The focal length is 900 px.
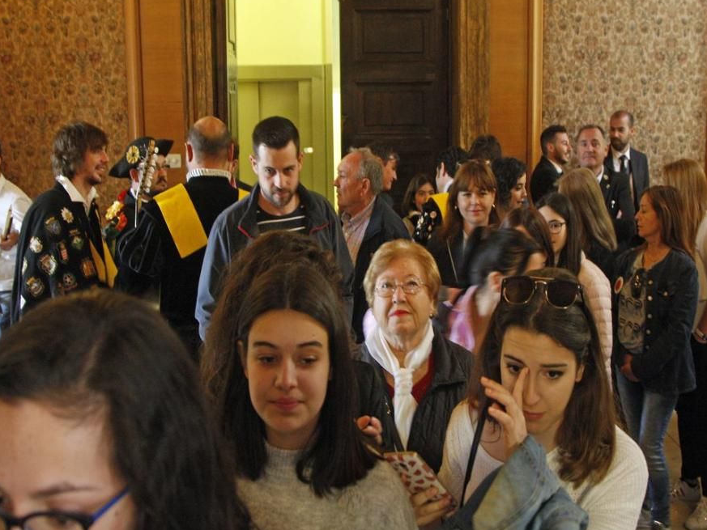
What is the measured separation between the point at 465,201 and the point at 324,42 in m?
8.29

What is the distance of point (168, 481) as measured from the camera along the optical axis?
1.01 m

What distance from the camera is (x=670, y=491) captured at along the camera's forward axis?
4.40 meters

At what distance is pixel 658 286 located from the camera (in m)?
4.13

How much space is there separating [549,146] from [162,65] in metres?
3.42

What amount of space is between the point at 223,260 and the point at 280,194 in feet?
1.28

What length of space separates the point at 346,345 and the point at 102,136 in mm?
3205

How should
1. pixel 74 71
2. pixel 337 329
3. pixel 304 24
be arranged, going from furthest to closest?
pixel 304 24, pixel 74 71, pixel 337 329

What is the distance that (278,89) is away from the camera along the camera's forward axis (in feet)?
41.0

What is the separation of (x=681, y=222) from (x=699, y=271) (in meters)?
0.60

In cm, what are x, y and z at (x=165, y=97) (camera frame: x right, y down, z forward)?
(-165, -147, 796)

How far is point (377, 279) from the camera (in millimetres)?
2951

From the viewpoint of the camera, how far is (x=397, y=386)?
263cm

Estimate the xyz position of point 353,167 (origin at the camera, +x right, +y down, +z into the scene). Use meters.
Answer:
(0.00, -0.53, 4.92)

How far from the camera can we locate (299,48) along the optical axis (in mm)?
12268

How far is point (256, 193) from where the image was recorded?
3.96 metres

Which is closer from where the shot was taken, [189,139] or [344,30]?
[189,139]

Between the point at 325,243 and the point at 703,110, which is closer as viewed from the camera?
the point at 325,243

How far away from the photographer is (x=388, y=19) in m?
8.21

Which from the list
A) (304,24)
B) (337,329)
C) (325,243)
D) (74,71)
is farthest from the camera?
(304,24)

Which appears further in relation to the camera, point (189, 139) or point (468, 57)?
point (468, 57)

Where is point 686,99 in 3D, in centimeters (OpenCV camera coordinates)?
(315, -156, 853)

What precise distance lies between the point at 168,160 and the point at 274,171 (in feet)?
12.9
